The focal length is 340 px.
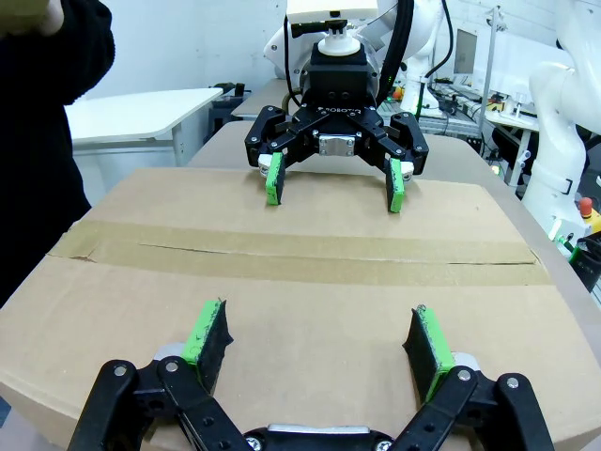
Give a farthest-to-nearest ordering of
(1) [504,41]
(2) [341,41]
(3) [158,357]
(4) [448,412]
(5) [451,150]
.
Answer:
(1) [504,41] → (5) [451,150] → (2) [341,41] → (3) [158,357] → (4) [448,412]

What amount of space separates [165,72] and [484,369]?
2.737 m

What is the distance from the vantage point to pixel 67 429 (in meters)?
0.115

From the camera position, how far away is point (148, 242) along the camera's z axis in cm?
20.9

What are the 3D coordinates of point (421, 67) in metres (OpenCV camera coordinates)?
(0.605, -0.820, 1.506)

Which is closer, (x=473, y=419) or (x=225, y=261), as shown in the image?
(x=473, y=419)

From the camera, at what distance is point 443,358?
100 millimetres

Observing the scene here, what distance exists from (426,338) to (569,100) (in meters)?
0.635

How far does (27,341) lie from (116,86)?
2.073 m

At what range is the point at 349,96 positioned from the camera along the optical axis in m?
0.287

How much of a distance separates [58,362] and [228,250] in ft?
0.390

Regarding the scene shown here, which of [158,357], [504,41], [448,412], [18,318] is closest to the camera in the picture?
[448,412]

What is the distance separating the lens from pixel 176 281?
0.180 metres

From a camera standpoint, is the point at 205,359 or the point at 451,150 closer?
the point at 205,359

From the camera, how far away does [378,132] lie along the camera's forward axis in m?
0.272

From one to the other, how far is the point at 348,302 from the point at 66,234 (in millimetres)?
205

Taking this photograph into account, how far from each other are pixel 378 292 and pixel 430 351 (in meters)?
0.070

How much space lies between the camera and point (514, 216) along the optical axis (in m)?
0.456

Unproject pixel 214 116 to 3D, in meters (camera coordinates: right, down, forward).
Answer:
(-0.819, -1.090, 3.055)

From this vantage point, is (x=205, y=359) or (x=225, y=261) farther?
(x=225, y=261)

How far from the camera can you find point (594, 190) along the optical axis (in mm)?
1743

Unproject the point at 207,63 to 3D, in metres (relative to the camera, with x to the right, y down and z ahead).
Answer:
(-0.938, -1.676, 3.055)

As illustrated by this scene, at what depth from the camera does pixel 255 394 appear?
126 mm
